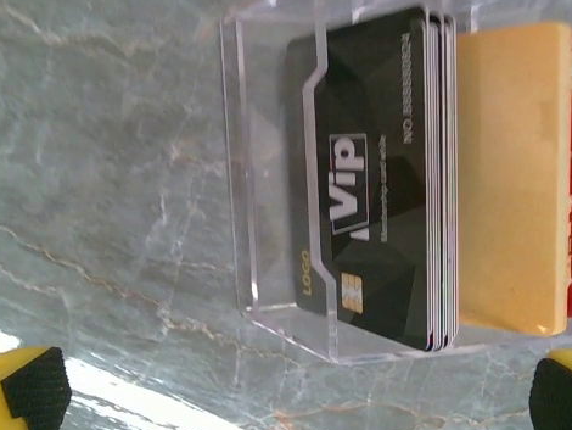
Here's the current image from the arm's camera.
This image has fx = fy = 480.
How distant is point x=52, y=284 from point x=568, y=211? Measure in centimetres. around 15.5 centimetres
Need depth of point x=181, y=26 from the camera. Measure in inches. around 6.0 inches
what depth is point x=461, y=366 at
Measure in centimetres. around 19.9 centimetres
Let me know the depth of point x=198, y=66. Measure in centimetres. around 15.6 centimetres
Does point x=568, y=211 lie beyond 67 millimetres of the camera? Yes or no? yes
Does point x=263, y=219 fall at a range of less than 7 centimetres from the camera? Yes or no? no
